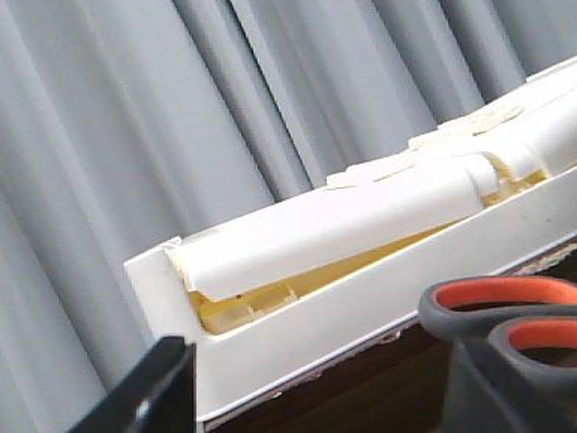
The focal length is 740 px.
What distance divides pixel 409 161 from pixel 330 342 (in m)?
0.110

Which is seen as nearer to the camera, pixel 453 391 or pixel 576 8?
pixel 453 391

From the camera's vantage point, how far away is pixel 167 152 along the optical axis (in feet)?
2.757

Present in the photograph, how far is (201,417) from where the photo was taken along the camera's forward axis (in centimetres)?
30.2

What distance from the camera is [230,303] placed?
1.024 feet

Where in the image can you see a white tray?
(439, 253)

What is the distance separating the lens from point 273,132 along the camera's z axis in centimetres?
83.0

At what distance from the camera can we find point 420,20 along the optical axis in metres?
0.881

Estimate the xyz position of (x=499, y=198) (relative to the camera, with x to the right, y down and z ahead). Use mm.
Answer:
(93, -8, 322)

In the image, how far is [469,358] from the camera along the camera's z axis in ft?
0.337

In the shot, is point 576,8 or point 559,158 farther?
point 559,158

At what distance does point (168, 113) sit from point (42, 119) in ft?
0.430

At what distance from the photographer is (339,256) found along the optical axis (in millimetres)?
315

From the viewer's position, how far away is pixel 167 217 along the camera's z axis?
0.855 m

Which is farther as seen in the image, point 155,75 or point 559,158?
point 155,75

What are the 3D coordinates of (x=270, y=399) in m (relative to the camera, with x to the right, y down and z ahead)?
(-0.007, 0.072, 0.299)

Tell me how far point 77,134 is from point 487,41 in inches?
19.89

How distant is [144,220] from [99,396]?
19.0 cm
